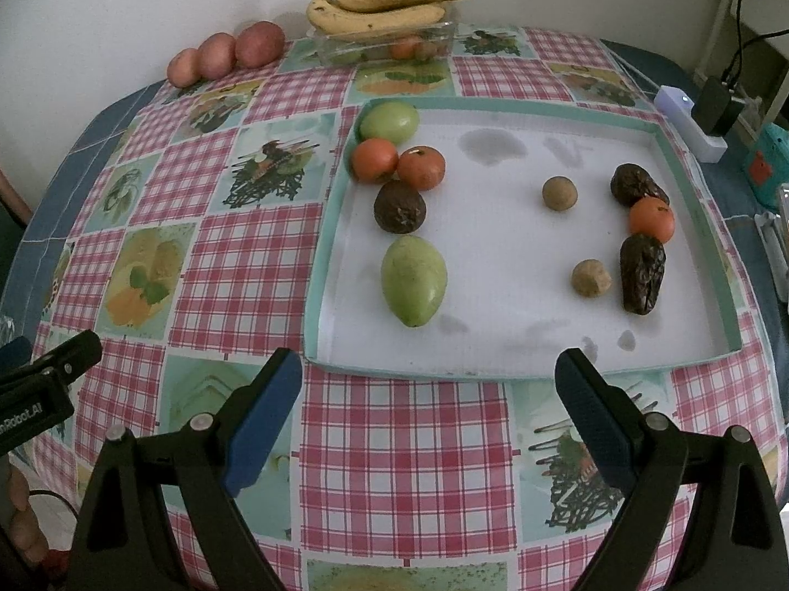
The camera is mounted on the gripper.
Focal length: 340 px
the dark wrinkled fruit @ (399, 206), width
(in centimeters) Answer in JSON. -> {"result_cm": 3.7}
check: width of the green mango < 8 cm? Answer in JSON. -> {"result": true}
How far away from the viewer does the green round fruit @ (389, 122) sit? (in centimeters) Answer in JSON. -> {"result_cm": 25.8}
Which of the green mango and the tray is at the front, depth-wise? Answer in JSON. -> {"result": "green mango"}
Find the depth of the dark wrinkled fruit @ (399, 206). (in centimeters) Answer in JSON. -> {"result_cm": 22.0}
